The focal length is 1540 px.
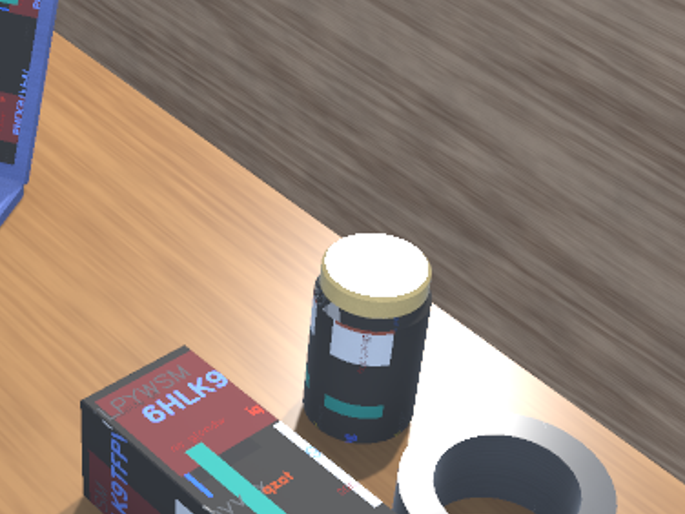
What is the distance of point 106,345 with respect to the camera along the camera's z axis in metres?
0.92

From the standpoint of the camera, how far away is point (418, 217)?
132.8 centimetres

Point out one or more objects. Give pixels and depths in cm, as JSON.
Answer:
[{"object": "jar", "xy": [367, 338], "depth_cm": 81.6}]

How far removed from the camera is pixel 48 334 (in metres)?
0.92

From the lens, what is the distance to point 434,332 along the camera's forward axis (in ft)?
3.14

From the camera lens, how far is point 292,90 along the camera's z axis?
139.4 centimetres

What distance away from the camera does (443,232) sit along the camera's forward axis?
1.31 meters

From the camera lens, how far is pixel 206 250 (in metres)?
1.00

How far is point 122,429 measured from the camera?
0.76m
